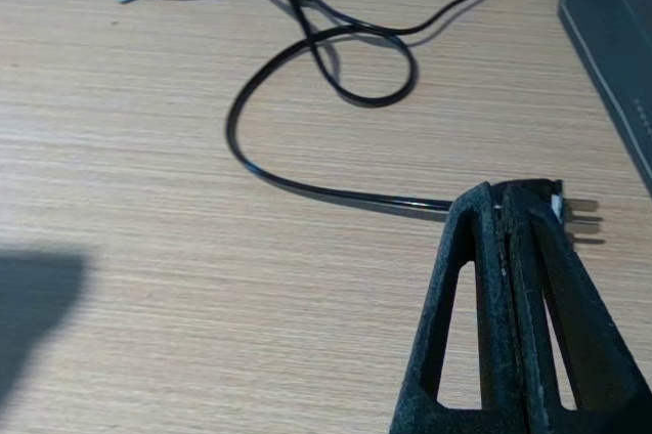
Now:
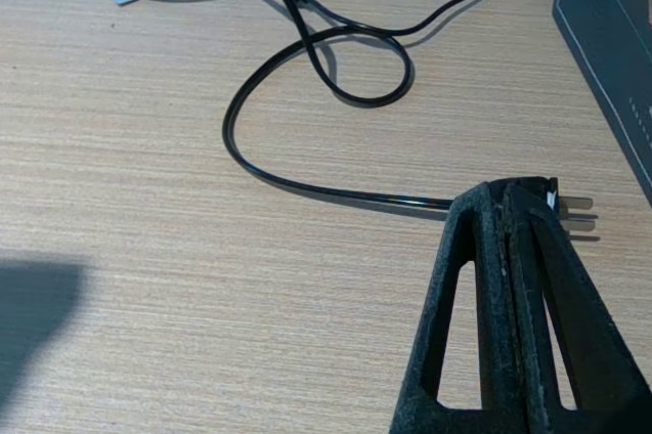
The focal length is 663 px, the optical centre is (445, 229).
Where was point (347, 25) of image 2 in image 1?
[351, 23]
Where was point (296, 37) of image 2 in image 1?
[299, 36]
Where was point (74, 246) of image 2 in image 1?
[74, 246]
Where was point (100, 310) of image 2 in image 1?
[100, 311]
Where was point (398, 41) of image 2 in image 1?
[402, 40]
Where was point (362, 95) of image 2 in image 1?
[366, 95]
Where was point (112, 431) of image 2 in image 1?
out of view
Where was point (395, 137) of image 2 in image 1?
[399, 138]
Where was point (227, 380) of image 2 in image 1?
[229, 383]
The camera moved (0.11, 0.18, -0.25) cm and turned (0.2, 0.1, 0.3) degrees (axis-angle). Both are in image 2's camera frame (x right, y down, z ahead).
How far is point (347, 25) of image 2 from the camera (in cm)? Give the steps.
Match in image 1: (351, 23)
Lens distortion: small
Without the rotation = (351, 23) rotated by (-0.2, -0.1, -0.3) degrees = (349, 26)
Shift in x = 349 − 347 = 2 px, too small to triangulate
Depth ≈ 38.0 cm
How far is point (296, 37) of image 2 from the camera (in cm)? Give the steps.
Match in image 1: (299, 36)
Lens distortion: small
Without the rotation = (299, 36) rotated by (-0.2, -0.1, -0.3) degrees = (297, 39)
Shift in y = 39 − 37 = 2 px, too small to triangulate
Depth ≈ 37.5 cm
